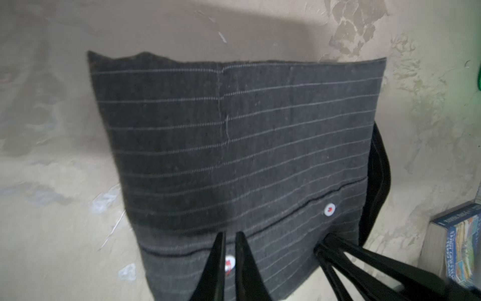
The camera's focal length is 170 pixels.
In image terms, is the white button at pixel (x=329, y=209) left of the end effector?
no
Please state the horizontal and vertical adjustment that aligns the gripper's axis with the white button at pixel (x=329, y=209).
right by 9.8 cm, down by 3.7 cm
